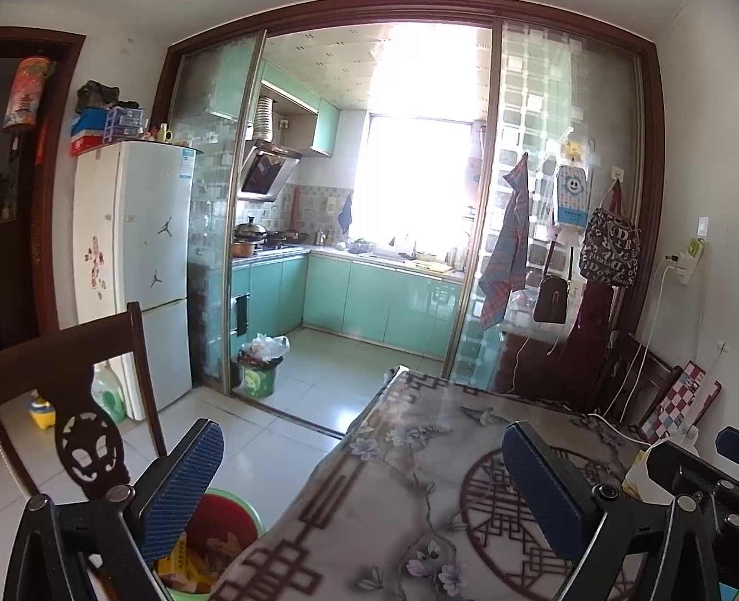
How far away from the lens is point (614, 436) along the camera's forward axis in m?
0.668

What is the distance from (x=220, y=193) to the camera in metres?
1.629

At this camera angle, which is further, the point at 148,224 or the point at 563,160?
the point at 148,224

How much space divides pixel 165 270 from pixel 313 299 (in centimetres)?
172.0

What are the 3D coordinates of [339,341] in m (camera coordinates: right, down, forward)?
(-0.266, 0.365, 2.977)

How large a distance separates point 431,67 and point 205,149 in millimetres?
1612

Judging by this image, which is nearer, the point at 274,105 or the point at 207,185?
the point at 207,185

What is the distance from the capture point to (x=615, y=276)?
0.974 metres

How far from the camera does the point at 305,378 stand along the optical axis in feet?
7.332

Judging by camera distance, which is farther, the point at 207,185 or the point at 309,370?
the point at 309,370

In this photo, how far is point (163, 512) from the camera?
62 mm

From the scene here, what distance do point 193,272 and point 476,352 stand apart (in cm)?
163.1

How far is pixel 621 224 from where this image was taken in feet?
2.939

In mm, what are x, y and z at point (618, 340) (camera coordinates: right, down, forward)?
(981, 140, 1036)

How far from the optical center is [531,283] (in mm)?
1216

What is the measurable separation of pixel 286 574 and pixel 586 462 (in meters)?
0.656

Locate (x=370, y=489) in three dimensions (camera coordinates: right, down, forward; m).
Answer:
(0.003, 0.303, 0.477)

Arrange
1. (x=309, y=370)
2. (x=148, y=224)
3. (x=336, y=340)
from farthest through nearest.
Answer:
(x=336, y=340)
(x=309, y=370)
(x=148, y=224)

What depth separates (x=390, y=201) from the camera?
325.7 cm

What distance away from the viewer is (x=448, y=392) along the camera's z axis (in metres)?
0.832

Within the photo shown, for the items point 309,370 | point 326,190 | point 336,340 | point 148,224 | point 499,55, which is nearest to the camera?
point 499,55

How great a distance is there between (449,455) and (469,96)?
271.1cm

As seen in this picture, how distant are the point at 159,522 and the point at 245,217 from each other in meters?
2.848
